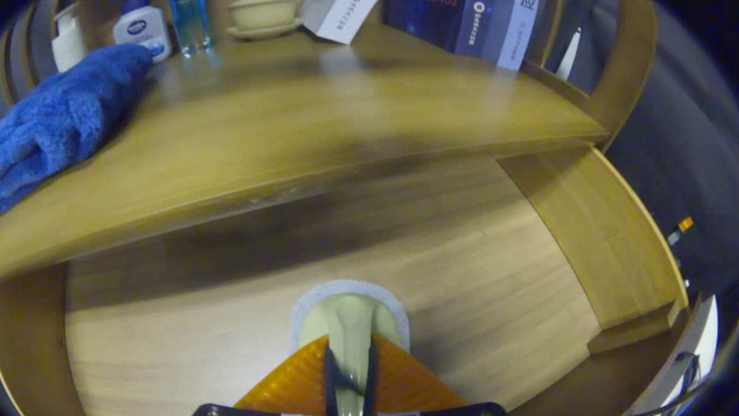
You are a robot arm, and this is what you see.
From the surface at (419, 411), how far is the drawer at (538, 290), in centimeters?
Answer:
18
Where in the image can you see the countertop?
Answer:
(312, 134)
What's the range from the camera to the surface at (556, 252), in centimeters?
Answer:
22
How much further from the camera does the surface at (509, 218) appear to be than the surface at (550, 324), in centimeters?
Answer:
7
